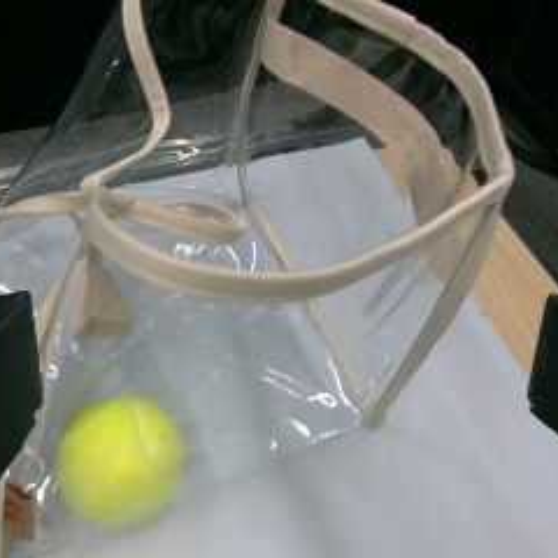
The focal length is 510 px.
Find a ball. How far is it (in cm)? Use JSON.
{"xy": [122, 459], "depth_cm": 24.9}
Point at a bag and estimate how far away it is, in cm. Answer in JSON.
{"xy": [249, 338], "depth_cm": 36.1}
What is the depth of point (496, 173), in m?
0.176
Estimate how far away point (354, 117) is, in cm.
28.4
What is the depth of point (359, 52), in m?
0.268
